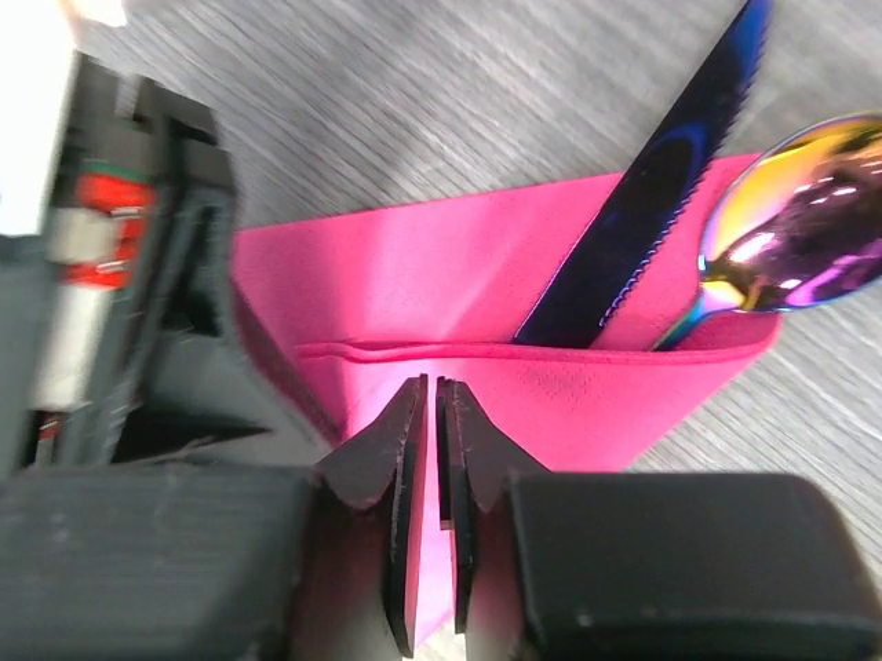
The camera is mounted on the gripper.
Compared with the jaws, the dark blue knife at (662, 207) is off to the right.
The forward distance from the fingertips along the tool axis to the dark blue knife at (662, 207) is 1.4 inches.
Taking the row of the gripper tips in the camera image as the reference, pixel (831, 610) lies below it.
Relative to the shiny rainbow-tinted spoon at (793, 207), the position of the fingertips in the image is lower.
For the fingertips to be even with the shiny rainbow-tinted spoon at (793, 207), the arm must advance 0.6 inches.
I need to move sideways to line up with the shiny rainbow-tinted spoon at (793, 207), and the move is 3.2 inches to the right.
